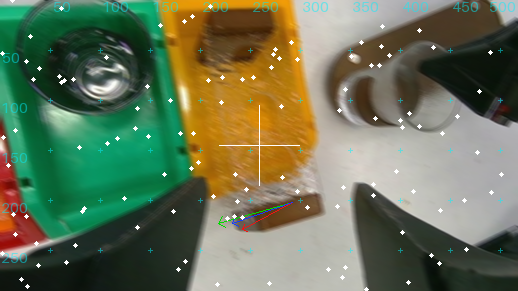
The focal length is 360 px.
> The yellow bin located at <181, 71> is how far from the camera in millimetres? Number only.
294
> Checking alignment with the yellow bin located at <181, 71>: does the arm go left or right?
left
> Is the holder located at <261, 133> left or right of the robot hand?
left
